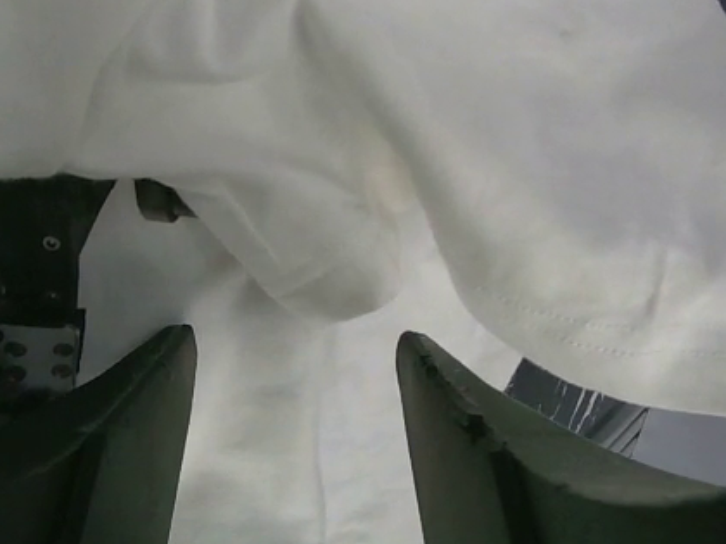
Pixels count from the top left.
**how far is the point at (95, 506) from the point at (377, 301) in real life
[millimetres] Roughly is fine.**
96

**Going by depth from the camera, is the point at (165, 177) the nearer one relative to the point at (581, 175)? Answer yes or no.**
Yes

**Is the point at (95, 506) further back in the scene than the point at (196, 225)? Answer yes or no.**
No

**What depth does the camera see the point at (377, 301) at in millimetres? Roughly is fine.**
166

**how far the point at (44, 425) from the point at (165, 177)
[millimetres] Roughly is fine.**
48

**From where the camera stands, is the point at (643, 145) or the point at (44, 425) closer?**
point at (44, 425)

